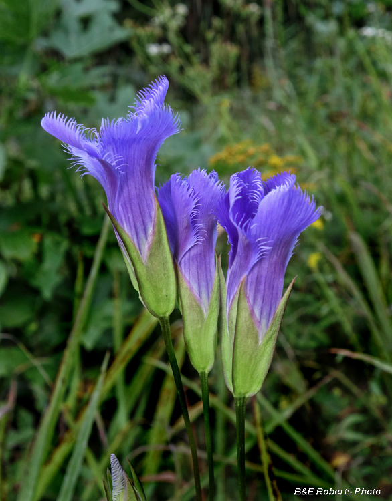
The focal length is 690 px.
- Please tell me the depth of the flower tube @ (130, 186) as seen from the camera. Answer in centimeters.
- about 17.0 cm
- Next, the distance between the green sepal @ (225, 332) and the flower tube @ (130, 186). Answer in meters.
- about 0.043 m
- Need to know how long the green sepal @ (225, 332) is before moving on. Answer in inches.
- about 1.3 in
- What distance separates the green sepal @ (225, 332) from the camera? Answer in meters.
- about 0.173 m
